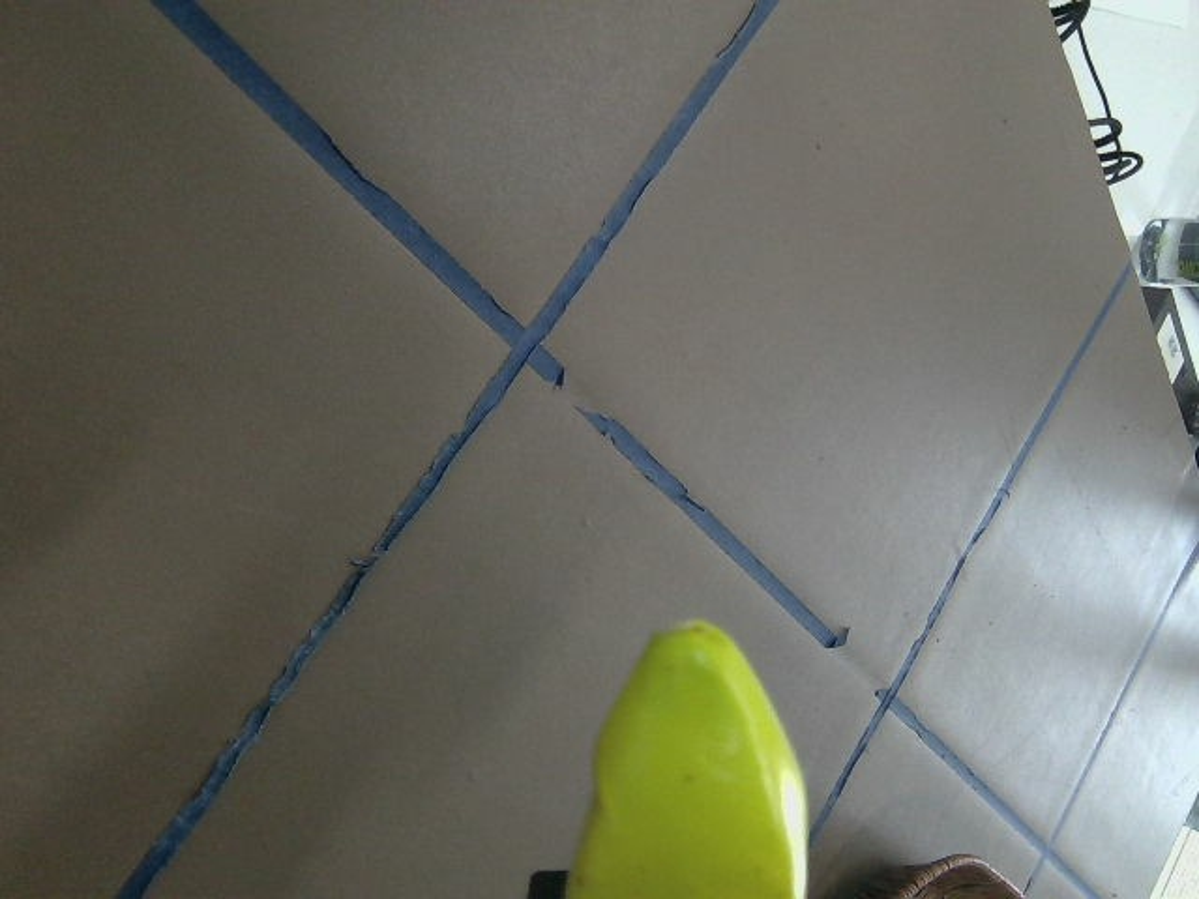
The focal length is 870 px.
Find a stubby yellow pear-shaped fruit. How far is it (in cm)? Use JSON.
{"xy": [697, 815], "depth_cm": 15.5}
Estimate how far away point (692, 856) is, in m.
0.154
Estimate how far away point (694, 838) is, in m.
0.154
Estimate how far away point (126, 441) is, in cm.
28.2
